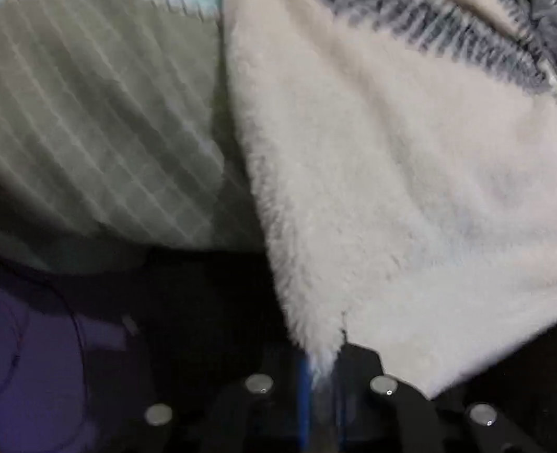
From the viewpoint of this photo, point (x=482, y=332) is 0.141 m away.
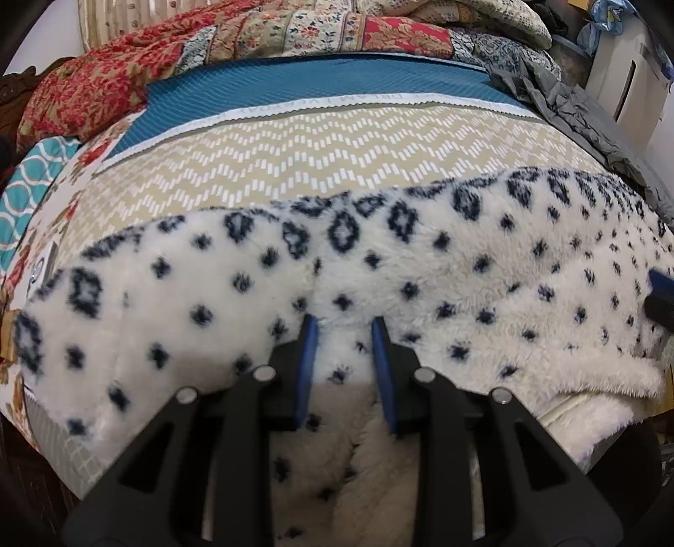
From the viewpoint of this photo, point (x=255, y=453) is 0.048 m away.
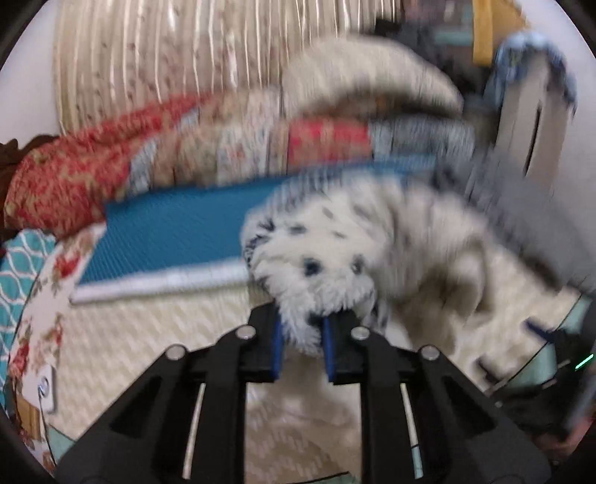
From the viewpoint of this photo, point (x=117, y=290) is 0.315 m away.
